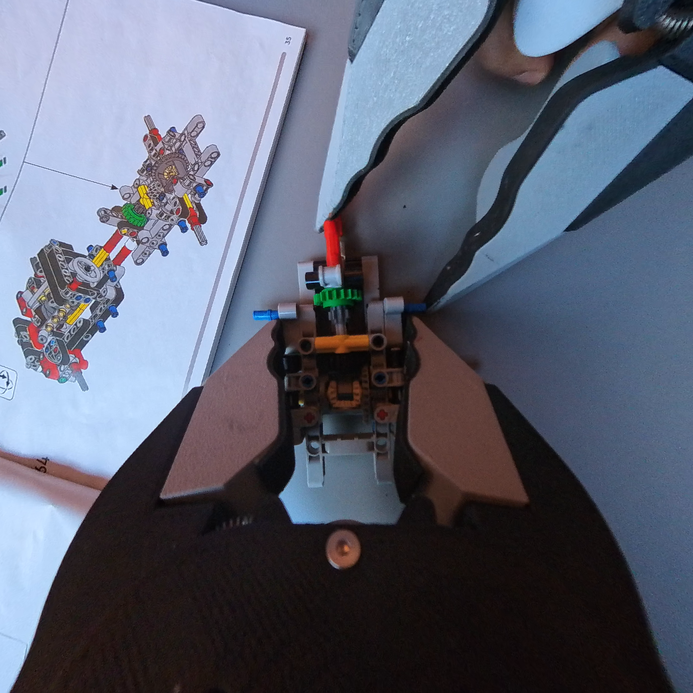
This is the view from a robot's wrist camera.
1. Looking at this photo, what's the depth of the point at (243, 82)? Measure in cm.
The point at (243, 82) sits about 15.1 centimetres away.
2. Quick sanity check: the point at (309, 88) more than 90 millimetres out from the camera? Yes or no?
yes
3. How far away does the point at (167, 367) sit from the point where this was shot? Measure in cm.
About 15.3 centimetres.
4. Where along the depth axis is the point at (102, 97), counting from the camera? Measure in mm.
I'd estimate 153 millimetres.
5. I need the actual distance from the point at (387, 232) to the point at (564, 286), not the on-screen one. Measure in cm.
My estimate is 9.6 centimetres.
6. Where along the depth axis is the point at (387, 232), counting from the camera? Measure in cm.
15.4 centimetres or so.
